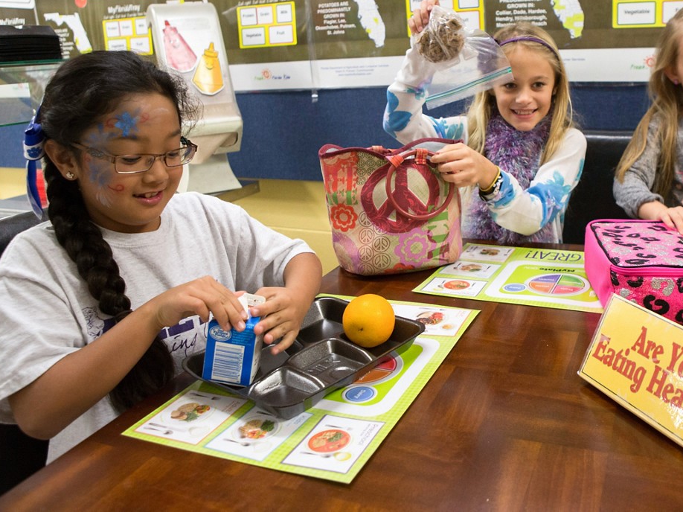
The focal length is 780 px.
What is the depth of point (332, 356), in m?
0.976
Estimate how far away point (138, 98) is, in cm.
99.2
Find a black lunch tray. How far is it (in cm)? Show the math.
Location: (312, 361)
Opposite edges: (206, 382), (423, 324)
Size in the image = √((423 − 206)² + (382 − 324)²) = 225 px
Real size ≈ 27.4 cm
Distance = focal length × real size / size in the image = 780 × 27.4 / 225 = 95.0 cm
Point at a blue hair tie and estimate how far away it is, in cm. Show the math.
Location: (33, 161)
Opposite edges: (35, 215), (37, 107)
Size in the image = √((37 − 35)² + (215 − 107)²) = 108 px
Real size ≈ 13.8 cm
Distance = focal length × real size / size in the image = 780 × 13.8 / 108 = 99.7 cm
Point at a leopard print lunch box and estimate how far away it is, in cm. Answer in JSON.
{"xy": [672, 271], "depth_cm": 102.6}
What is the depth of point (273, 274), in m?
1.206
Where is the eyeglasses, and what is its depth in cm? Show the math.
Location: (145, 158)
Opposite edges: (71, 144), (196, 152)
Size in the image = √((196 − 71)² + (152 − 144)²) = 125 px
Real size ≈ 15.9 cm
Distance = focal length × real size / size in the image = 780 × 15.9 / 125 = 99.2 cm
